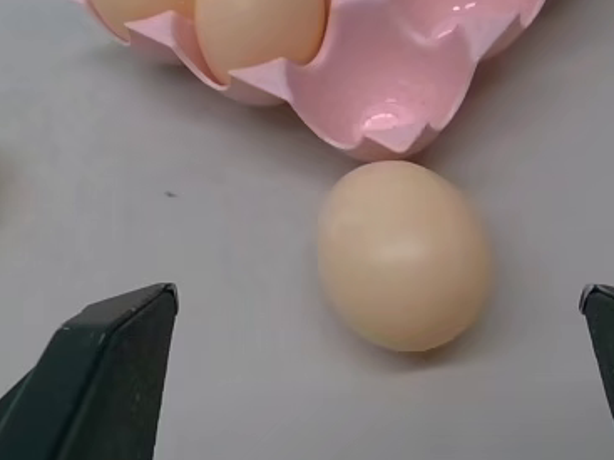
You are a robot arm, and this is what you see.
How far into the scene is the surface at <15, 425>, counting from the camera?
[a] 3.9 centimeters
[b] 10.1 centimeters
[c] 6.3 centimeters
c
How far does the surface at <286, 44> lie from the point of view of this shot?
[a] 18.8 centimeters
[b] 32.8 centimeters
a
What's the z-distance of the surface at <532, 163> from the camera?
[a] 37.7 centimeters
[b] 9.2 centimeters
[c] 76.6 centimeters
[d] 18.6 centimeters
d
